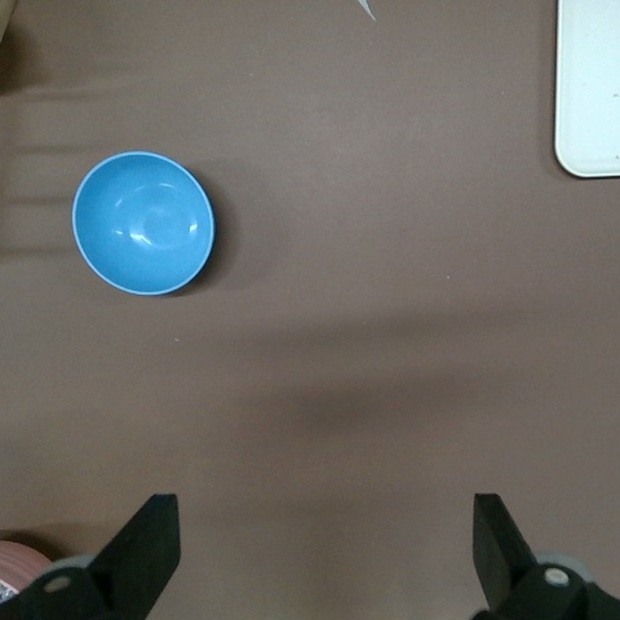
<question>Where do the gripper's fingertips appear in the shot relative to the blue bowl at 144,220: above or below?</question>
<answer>Below</answer>
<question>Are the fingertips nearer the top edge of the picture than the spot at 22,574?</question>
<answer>Yes</answer>
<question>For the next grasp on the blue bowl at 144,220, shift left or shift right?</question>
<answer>Left</answer>
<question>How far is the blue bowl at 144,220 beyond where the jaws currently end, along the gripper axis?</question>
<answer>35.8 centimeters</answer>
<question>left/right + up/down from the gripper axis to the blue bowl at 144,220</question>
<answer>21.0 centimeters left and 12.9 centimeters up</answer>
